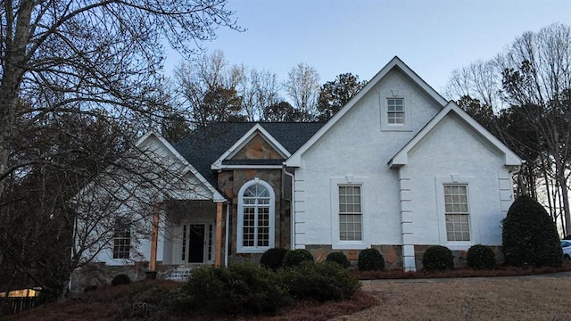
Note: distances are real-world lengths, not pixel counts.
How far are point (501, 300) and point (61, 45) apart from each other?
893 centimetres

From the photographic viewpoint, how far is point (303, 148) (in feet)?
53.1

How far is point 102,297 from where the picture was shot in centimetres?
1278

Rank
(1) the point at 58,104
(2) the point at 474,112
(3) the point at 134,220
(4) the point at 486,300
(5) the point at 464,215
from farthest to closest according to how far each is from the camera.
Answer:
(2) the point at 474,112 > (5) the point at 464,215 > (3) the point at 134,220 > (4) the point at 486,300 > (1) the point at 58,104

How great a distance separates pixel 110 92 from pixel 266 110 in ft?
93.7

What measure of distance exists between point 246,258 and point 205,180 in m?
3.10

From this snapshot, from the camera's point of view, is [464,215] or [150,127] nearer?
[150,127]

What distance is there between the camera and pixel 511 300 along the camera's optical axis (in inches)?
352

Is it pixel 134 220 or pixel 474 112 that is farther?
pixel 474 112

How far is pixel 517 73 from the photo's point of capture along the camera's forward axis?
96.0ft

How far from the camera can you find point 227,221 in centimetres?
1756

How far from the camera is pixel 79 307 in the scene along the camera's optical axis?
39.4ft

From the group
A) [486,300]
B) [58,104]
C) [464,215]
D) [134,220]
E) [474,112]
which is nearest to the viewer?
[58,104]

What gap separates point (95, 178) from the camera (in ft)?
25.2

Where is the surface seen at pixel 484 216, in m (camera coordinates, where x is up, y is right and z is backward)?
(-1.82, 6.47, -15.64)

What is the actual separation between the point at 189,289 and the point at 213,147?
1172cm

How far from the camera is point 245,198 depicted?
17.7 m

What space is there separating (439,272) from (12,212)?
12605 millimetres

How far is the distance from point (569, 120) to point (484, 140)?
1535 centimetres

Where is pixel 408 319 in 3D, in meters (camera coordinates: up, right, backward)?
(-2.54, 1.96, -7.66)

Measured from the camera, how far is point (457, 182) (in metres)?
15.9

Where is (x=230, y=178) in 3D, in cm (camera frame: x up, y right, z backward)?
(-69, -207, -1806)

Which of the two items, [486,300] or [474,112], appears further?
[474,112]
